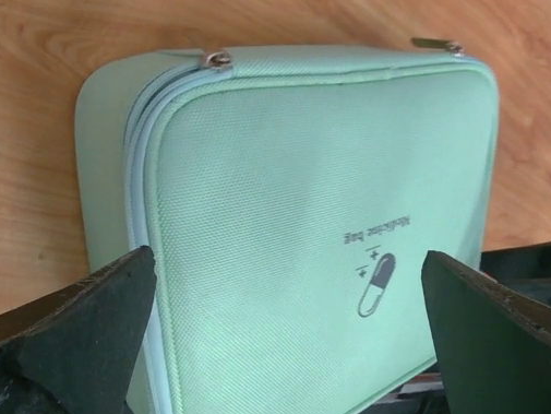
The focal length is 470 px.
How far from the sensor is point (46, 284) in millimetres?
269

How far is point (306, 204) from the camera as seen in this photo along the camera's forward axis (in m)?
0.230

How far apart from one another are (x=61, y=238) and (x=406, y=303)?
211 millimetres

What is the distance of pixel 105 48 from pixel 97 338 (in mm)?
191

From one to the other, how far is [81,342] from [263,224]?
128 millimetres

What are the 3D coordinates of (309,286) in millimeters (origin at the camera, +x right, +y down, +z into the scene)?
(18, 41, 245)

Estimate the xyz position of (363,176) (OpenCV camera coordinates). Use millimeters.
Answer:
(47, -16, 247)

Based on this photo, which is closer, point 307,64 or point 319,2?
point 307,64

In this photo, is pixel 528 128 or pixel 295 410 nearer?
pixel 295 410

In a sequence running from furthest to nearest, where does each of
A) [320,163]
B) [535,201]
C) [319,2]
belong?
[535,201] → [319,2] → [320,163]

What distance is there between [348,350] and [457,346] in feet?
0.557

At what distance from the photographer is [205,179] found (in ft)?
0.656

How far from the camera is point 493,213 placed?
0.535 meters

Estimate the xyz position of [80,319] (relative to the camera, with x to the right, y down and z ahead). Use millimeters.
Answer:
(-40, 23, 98)

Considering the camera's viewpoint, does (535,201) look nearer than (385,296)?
No

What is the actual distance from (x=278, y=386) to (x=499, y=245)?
41.4cm

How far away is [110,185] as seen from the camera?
0.692 ft

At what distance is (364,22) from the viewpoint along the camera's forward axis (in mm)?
348

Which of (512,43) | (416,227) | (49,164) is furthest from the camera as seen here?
(512,43)

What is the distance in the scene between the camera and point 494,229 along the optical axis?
1.799ft

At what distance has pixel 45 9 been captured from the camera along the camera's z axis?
0.761 ft

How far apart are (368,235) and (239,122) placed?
10.2cm

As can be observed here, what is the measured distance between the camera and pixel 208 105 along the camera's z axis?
0.634 ft
